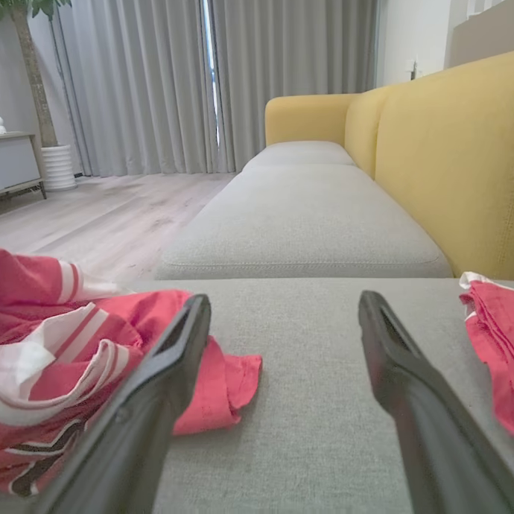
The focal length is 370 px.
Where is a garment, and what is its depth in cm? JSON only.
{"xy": [31, 340], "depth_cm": 21.9}
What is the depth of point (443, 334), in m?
0.354
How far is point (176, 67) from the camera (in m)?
3.418
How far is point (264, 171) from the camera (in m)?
1.385
